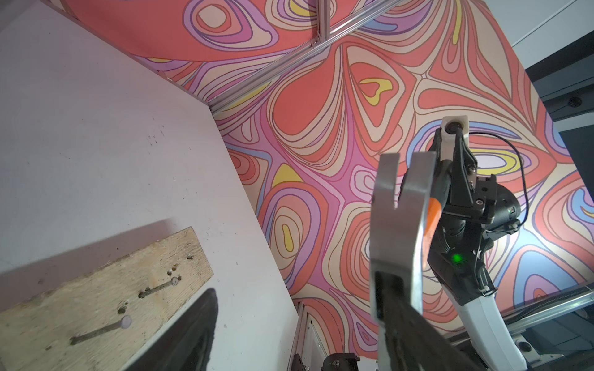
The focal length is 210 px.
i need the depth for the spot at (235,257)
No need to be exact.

47 cm

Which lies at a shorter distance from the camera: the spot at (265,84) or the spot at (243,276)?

the spot at (243,276)

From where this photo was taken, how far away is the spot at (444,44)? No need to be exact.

67 cm

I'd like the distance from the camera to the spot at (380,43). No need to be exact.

70 cm

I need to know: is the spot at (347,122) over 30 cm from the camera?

yes

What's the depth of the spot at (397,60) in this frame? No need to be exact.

69 cm

